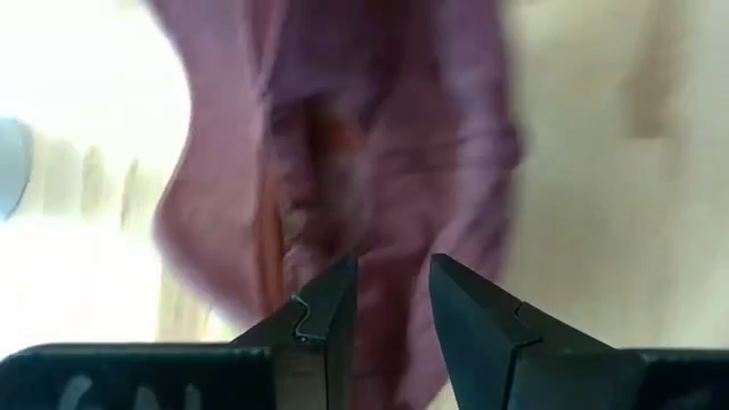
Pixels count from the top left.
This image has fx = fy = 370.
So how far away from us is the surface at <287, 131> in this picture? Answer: 7.8 inches
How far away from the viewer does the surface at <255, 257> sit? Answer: 7.8 inches
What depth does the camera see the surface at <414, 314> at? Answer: 6.7 inches
